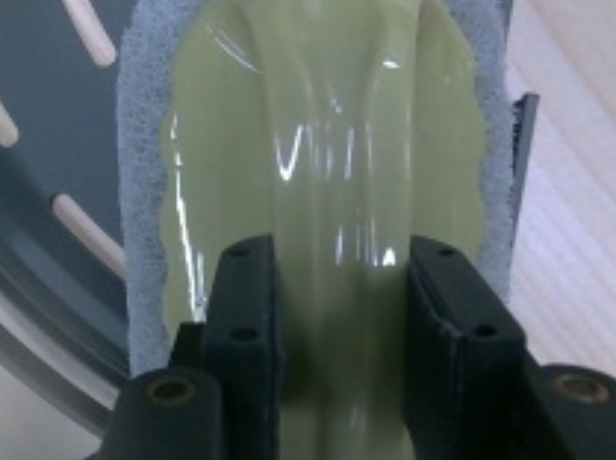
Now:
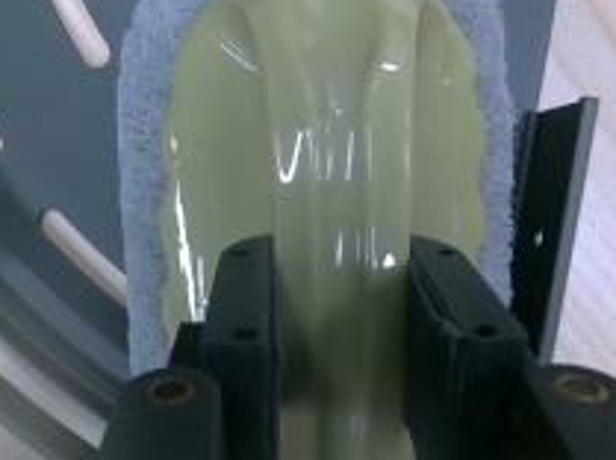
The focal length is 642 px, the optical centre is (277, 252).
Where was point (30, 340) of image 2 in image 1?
[41, 311]
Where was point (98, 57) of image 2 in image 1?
[105, 56]
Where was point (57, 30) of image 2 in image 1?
[69, 33]
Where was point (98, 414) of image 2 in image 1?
[109, 381]
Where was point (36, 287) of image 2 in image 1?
[47, 263]
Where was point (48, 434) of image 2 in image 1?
[63, 393]
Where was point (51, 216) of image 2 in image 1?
[62, 199]
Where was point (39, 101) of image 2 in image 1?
[52, 96]
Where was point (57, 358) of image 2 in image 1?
[65, 328]
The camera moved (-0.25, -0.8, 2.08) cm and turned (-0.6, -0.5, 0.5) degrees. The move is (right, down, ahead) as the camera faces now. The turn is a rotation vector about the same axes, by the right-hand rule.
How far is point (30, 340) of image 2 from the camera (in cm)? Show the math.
Match in image 1: (41, 311)
Lens distortion: small
Corrected for the turn = (41, 311) rotated by (0.6, 0.5, -0.5) degrees = (48, 306)
Shift in y = 306 - 340 = -34 px
Pixels from centre = 306 - 252 = 54 px
Depth = (focal length × move down - pixels from centre × move ahead) / shift = (642 × (-0.8) - 54 × 2.08) / (-34) = (-513.6 - 112.32) / (-34) = -625.92 / (-34) = 18.4 cm
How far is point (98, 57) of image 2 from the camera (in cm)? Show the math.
Match in image 1: (105, 56)
Lens distortion: small
Corrected for the turn = (105, 56) rotated by (0.6, 0.5, -0.5) degrees = (109, 51)
Shift in x = 109 - 98 = 11 px
Pixels from centre = 109 - 277 = -168 px
Depth = (focal length × move right - pixels from centre × move ahead) / shift = (642 × (-0.25) - (-168) × 2.08) / 11 = (-160.5 - (-349.44)) / 11 = 188.94 / 11 = 17.2 cm
